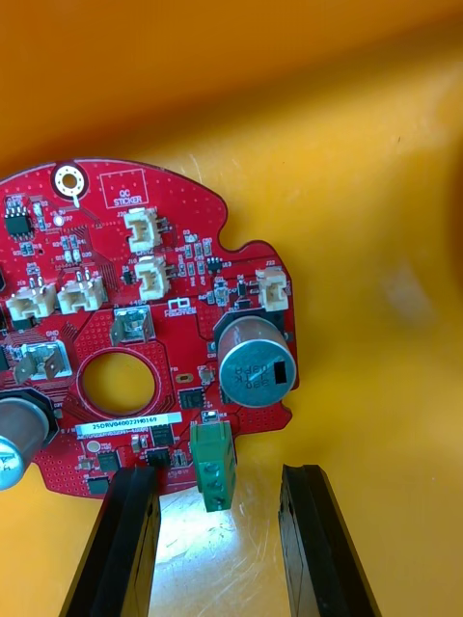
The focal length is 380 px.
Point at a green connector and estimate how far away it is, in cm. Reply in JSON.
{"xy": [212, 453], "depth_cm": 9.2}
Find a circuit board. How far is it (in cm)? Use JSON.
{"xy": [79, 262], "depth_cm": 8.7}
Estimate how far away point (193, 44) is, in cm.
8.7
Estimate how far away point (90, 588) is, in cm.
6.7
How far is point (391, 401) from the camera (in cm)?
10.6
